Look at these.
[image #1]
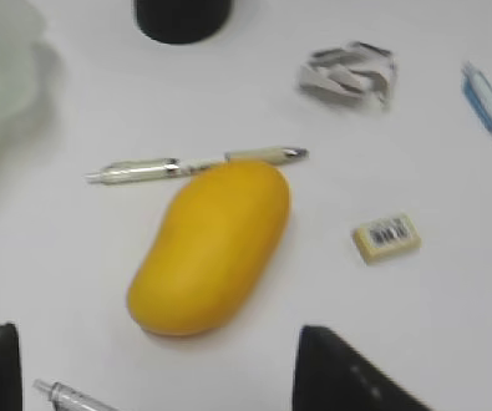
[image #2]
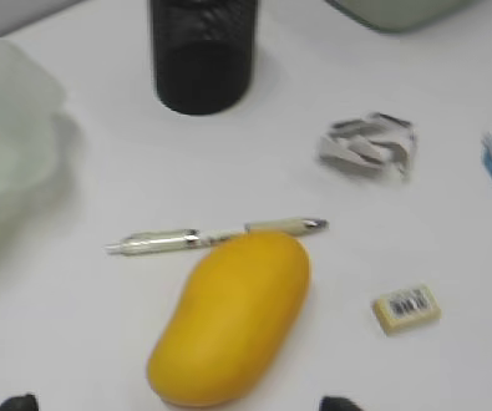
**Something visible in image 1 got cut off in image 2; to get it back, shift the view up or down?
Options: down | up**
down

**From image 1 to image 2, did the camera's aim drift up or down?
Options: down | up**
up

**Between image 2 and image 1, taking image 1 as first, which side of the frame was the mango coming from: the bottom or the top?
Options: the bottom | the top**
the top

